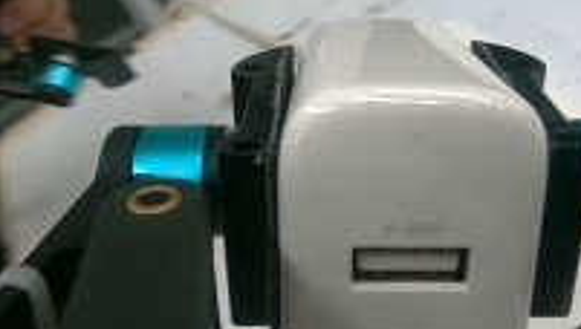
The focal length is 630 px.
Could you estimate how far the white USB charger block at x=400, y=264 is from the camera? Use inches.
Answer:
3.2 inches
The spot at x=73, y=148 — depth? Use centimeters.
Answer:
47.6 centimeters
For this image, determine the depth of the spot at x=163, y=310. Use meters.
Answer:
0.060 meters
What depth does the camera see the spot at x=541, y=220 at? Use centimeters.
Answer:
7.9 centimeters
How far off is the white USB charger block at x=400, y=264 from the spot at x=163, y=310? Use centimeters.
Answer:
3.3 centimeters
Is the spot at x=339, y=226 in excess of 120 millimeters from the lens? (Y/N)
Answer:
N
